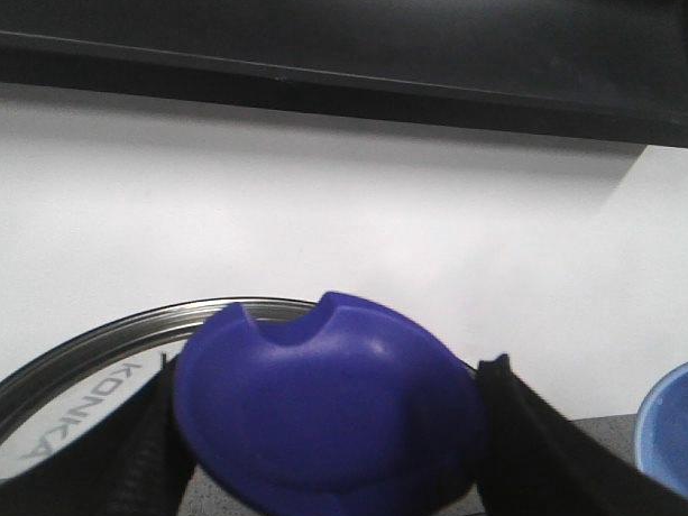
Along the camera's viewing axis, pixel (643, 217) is 459 mm out.
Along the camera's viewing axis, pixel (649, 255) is 483 mm out.
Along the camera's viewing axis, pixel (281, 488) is 99 mm out.
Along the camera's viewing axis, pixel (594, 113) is 321 mm out.
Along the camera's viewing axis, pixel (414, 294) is 434 mm out.
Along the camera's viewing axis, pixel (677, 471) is 226 mm out.
